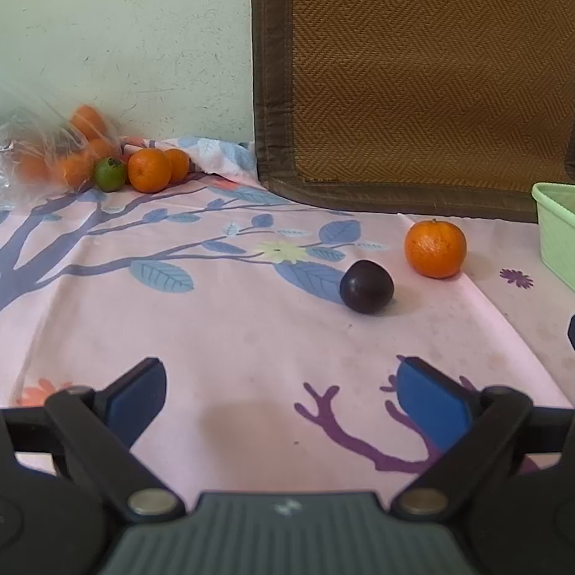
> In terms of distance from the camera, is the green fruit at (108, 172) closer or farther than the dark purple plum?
farther
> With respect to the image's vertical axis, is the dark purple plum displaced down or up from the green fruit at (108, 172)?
down
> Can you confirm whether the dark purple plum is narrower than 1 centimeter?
no
